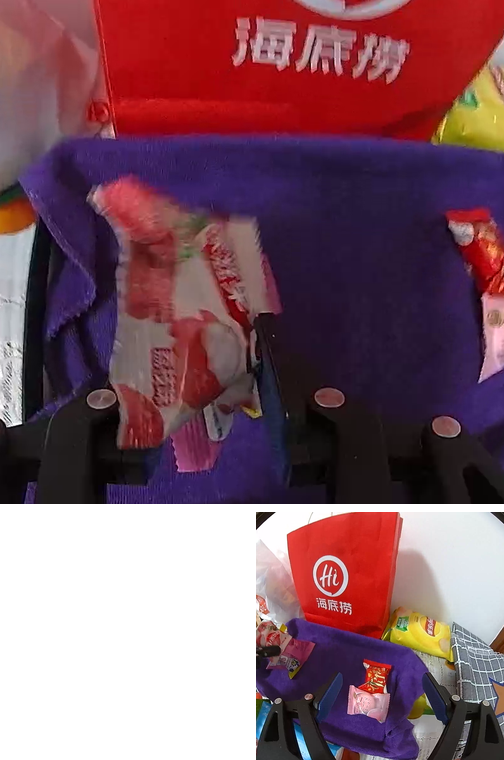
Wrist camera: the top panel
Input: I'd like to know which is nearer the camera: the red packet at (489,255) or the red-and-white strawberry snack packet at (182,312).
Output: red-and-white strawberry snack packet
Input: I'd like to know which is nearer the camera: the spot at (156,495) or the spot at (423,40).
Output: spot at (156,495)
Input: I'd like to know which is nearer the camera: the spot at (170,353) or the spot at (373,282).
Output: spot at (170,353)
